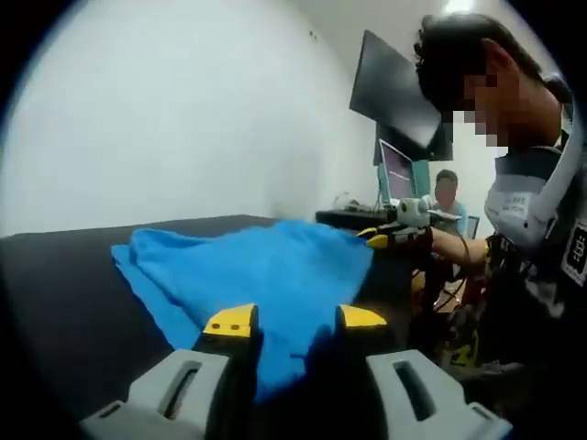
The wall-mounted dark screen at (x=394, y=92) and the point at (x=230, y=112): how much farther off is the second one?

155 mm

Give the depth of the white wall at (x=165, y=110) relative to the camera.

478 mm

How far does the point at (x=178, y=87) lie from the point of view of this shot?

486 mm

Quick one: depth of the point at (x=393, y=320)?

154 mm

I want to know how far the point at (x=290, y=203) is from the camera.

1190 mm

how far apart the white wall at (x=165, y=110) and the wall-mounted dark screen at (x=394, y=92)

847 mm

